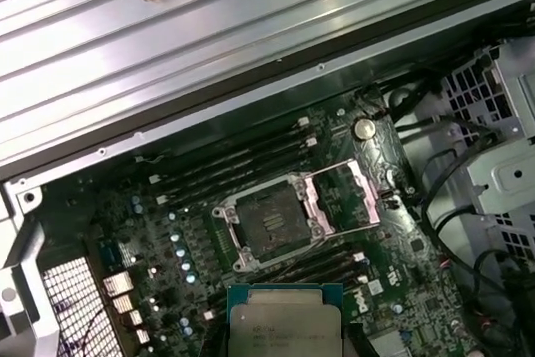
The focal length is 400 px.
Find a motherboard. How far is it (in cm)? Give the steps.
Location: (299, 198)
Edge pixels: (114, 305), (420, 231)
Span in pixels = sqrt((420 - 114)^2 + (305 - 231)^2) = 315 px
Physical span: about 29.2 cm
Depth = focal length * physical span / span in pixels = 400 * 29.2 / 315 = 37.1 cm
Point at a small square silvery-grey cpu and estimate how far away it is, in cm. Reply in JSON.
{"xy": [286, 346], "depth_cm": 14.9}
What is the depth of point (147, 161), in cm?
35.7
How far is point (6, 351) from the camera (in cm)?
39.0
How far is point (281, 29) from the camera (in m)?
0.406
